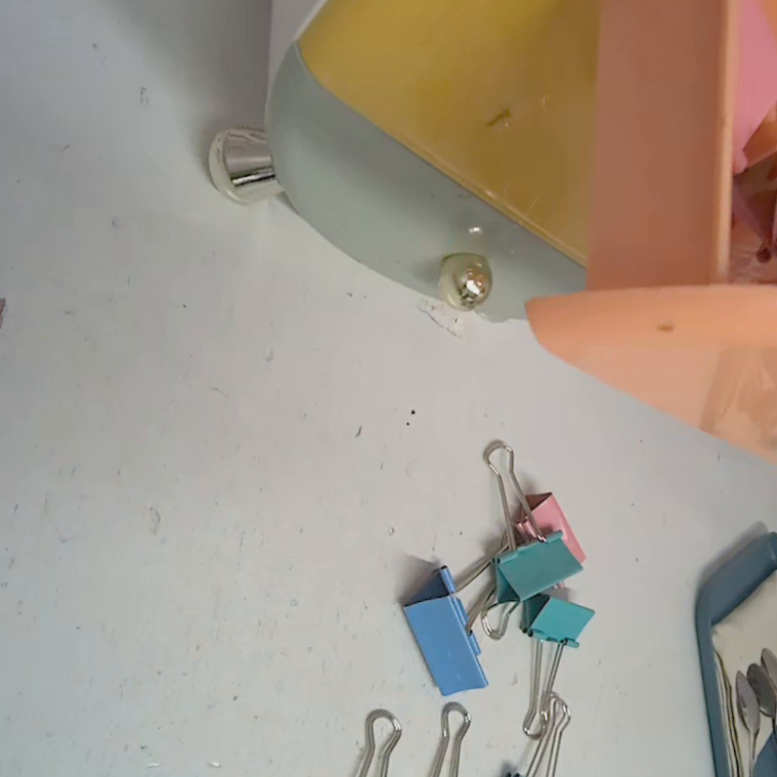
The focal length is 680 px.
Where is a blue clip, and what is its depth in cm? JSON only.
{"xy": [437, 617], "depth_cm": 33.1}
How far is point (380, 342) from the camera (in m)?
0.336
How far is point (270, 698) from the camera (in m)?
0.277
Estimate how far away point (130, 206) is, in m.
0.245
